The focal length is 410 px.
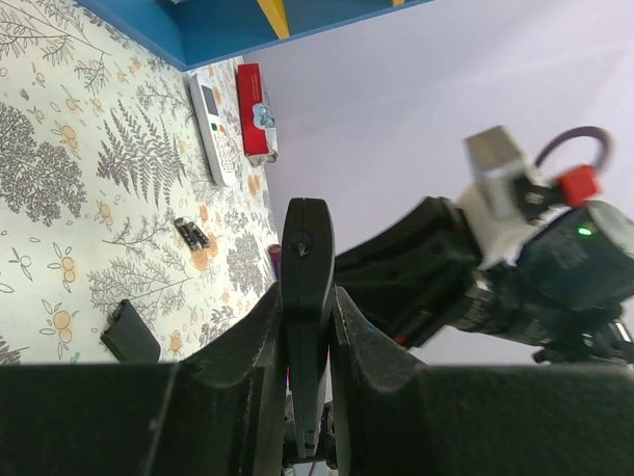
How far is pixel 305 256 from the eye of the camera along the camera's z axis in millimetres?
99

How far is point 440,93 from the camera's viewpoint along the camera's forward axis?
2.688 feet

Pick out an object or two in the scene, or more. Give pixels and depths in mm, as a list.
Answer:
- remote (306, 240): 101 mm

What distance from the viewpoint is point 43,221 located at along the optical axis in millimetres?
246

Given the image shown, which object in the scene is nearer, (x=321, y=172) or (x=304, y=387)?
(x=304, y=387)

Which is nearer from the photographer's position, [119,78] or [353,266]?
[353,266]

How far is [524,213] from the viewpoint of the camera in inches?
8.79

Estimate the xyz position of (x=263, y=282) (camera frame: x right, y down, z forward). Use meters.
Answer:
(-0.087, 0.072, 0.664)

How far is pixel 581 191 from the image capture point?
21.2cm

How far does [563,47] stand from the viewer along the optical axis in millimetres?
775

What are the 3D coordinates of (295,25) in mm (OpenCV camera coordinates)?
(-25, -249, 478)

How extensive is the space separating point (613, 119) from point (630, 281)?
0.675 m

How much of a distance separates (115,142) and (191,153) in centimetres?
15.3

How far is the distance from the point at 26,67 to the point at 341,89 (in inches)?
26.52

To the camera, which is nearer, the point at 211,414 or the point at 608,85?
the point at 211,414

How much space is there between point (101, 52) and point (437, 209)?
30.7 cm

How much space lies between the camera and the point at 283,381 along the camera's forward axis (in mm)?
101

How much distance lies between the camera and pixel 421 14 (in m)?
0.828
